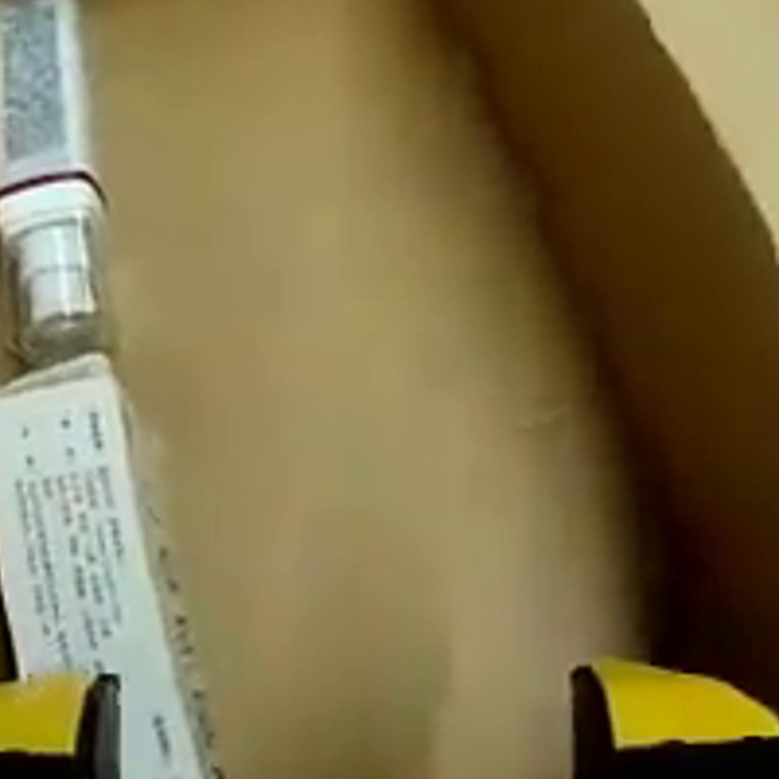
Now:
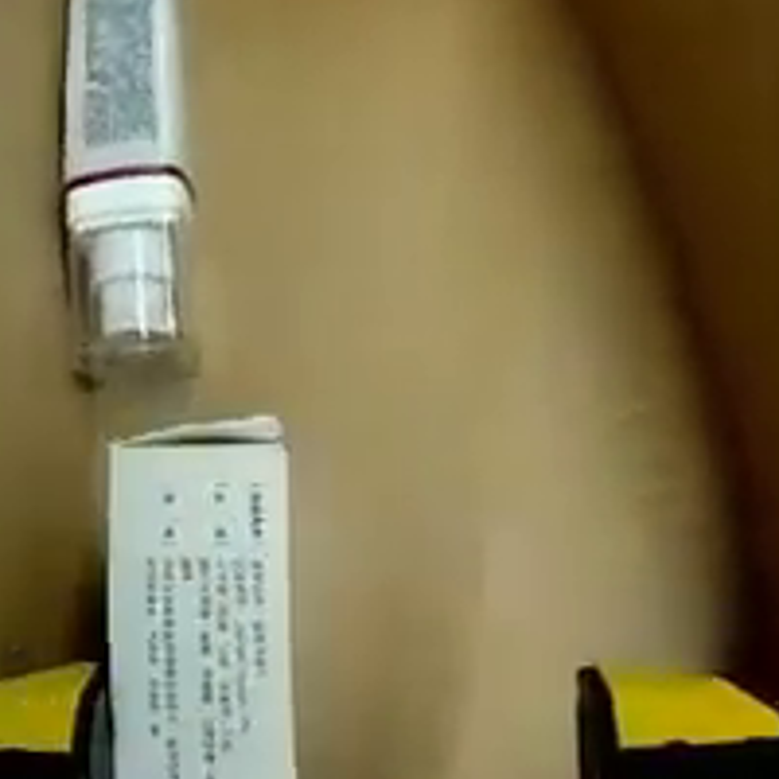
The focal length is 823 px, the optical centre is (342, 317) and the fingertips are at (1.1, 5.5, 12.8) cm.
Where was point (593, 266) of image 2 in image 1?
[473, 238]
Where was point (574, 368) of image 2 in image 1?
[462, 328]
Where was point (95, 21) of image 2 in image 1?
[10, 55]
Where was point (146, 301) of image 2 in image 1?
[68, 288]
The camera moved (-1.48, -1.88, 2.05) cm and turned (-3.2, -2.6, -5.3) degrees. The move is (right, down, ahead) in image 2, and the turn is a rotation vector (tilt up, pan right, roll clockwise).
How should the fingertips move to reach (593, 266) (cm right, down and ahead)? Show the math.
Match in image 1: (473, 238)
Lens distortion: too large to triangulate
Estimated depth ≈ 19.6 cm
Right of the camera ≈ 6.2 cm
Down from the camera ≈ -1.2 cm
Offset = (right, down, depth) - fingertips = (6.2, -1.2, 19.6) - (1.1, 5.5, 12.8) = (5.1, -6.7, 6.8) cm
Between the fingers? no
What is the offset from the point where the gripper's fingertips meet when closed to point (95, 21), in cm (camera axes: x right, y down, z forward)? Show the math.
Match in image 1: (10, 55)
Lens distortion: too large to triangulate
Estimated depth ≈ 19.0 cm
Right of the camera ≈ -6.2 cm
Down from the camera ≈ -7.4 cm
Offset = (right, down, depth) - fingertips = (-6.2, -7.4, 19.0) - (1.1, 5.5, 12.8) = (-7.3, -12.9, 6.2) cm
Between the fingers? no
